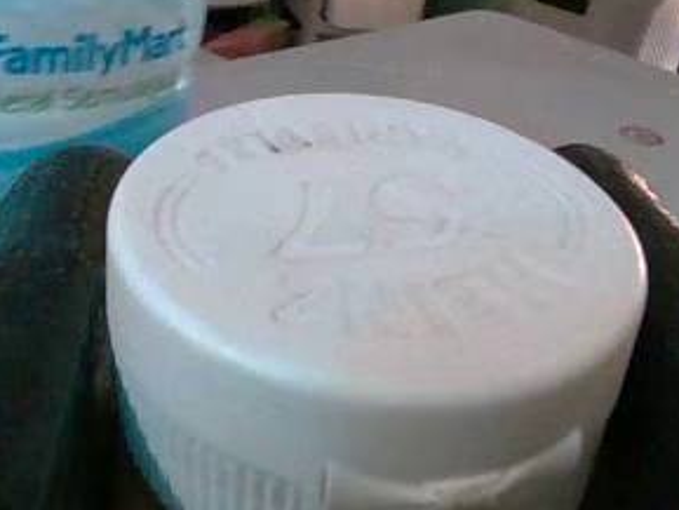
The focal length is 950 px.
For point (259,452) versus point (12,142), the deeper object is point (12,142).
For the cap seen at (374,318) versus point (146,83), the deeper object is point (146,83).
From point (175,160) to the cap seen at (374,318) it is 23 millimeters.
In camera coordinates, point (175,160) has a depth of 73 millimeters.
